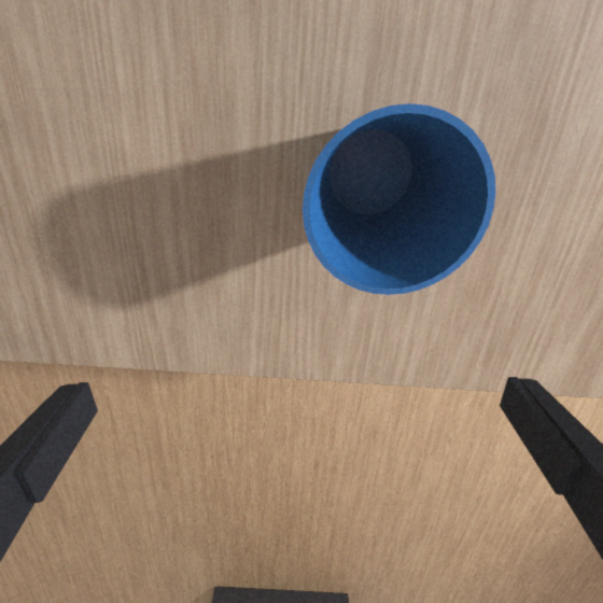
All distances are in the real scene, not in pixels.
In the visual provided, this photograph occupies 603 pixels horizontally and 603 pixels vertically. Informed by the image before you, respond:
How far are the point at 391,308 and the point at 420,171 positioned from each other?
95 mm

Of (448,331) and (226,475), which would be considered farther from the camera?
(226,475)

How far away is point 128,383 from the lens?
112.8cm

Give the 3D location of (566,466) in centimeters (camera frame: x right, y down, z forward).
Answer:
(4.3, 2.7, 6.4)

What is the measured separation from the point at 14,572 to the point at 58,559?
228 mm

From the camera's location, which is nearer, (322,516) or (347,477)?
(347,477)

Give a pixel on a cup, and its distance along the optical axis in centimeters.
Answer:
(398, 199), 23.4 centimeters

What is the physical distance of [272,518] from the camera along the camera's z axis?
55.17 inches

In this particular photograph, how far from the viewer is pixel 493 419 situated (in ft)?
3.827

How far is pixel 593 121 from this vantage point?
0.217 meters

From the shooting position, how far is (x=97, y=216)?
246 mm

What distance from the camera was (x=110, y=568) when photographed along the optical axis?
1565 millimetres

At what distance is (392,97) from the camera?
21.3 centimetres

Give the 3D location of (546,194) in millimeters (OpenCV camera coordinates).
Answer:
(146, -64, 235)

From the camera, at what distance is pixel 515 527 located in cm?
140.0

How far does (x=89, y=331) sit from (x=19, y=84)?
156 millimetres

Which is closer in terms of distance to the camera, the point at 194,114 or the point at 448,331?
the point at 194,114

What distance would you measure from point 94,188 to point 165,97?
7.1 cm
